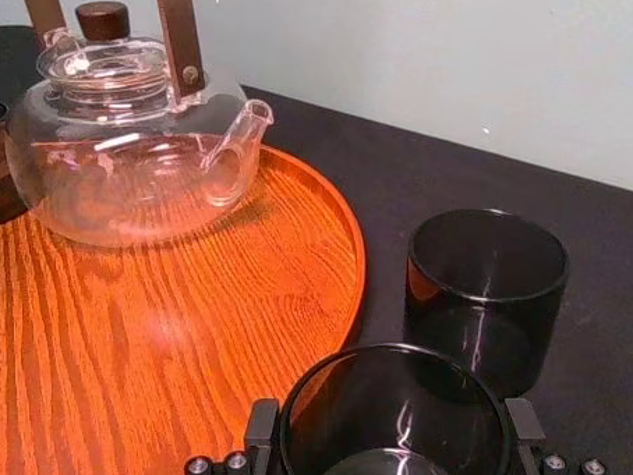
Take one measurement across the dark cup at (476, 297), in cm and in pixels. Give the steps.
True size: about 5.8 cm
Edges: (408, 278), (554, 320)
Size in the image = sqrt((554 - 408)^2 + (320 - 278)^2) = 152 px
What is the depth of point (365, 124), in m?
0.467
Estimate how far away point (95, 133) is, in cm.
28.0
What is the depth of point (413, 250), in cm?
21.9
